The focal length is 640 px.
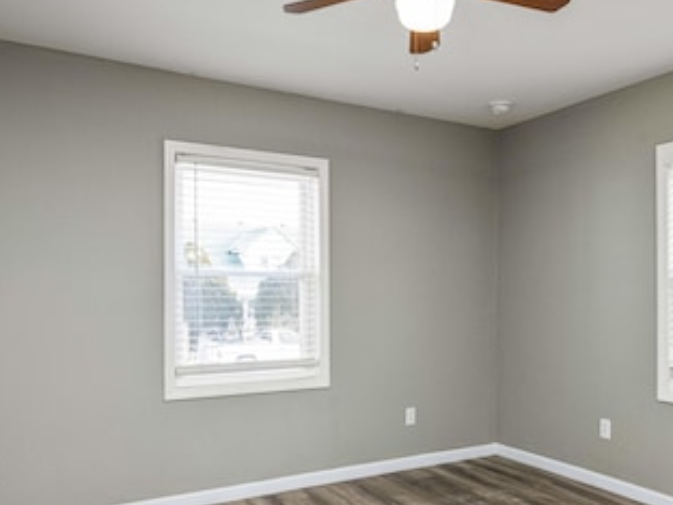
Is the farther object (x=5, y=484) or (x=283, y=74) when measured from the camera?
(x=283, y=74)

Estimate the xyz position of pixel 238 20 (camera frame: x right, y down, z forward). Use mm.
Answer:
(-461, -1110, 3253)

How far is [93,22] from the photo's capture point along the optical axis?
10.9 feet

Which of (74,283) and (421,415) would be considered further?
(421,415)

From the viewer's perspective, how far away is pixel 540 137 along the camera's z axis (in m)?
4.76

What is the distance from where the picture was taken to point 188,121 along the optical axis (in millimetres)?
4032

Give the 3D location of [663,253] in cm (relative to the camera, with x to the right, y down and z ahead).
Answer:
(200, 1, 376)

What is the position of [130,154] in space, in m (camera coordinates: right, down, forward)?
(-1.17, -0.55, 3.85)

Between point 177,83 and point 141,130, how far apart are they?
0.38 m

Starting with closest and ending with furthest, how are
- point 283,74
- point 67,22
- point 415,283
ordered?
point 67,22 < point 283,74 < point 415,283

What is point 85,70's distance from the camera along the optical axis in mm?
3781

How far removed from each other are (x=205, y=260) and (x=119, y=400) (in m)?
0.97

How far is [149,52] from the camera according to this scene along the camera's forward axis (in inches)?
146

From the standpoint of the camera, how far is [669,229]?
3.75 m

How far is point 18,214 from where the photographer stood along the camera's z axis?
3.56 meters

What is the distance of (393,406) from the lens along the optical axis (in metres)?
4.59

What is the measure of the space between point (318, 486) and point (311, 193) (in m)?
1.99

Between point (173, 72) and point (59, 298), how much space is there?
1491 mm

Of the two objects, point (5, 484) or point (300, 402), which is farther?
point (300, 402)

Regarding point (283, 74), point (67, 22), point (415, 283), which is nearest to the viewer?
point (67, 22)

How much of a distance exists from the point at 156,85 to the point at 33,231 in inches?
43.7

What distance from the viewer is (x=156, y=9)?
317cm

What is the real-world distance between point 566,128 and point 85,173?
318 centimetres
